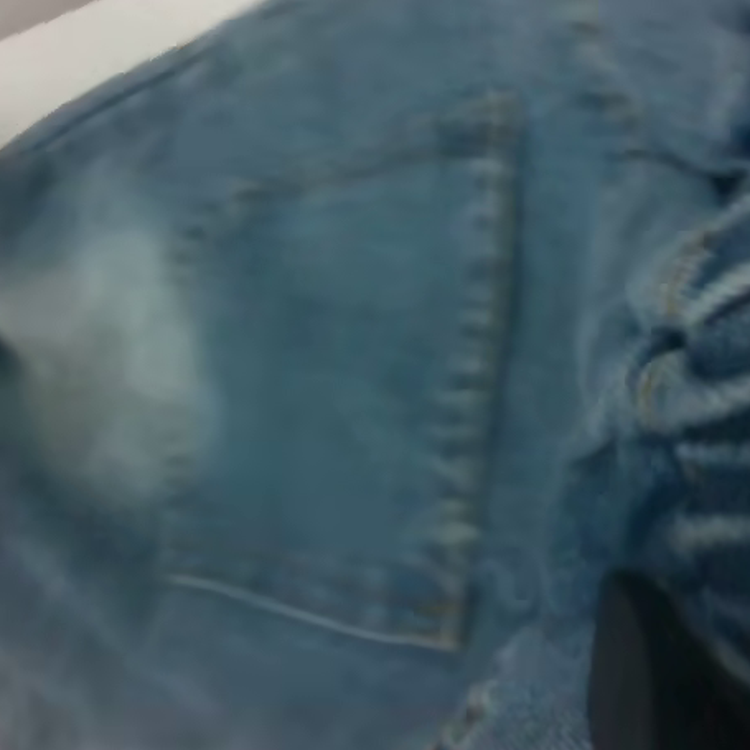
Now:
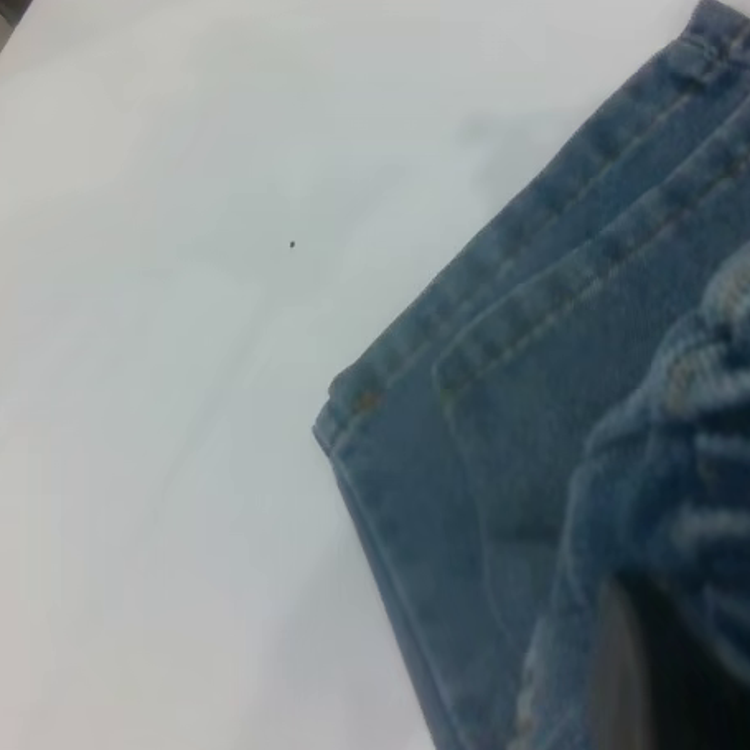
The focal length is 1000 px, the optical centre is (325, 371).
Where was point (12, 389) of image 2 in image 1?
out of view
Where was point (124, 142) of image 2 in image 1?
out of view
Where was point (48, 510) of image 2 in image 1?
out of view
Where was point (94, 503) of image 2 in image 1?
out of view
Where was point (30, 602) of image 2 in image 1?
out of view
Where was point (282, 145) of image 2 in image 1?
out of view
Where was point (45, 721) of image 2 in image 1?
out of view
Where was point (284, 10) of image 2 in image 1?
out of view
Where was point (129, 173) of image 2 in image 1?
out of view
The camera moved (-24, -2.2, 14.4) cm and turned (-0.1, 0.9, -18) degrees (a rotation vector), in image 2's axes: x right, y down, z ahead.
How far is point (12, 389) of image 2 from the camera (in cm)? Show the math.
In image 1: out of view, so can't triangulate
Depth ≈ 49.7 cm
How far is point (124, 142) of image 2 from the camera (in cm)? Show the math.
In image 1: out of view, so can't triangulate
Depth ≈ 51.4 cm
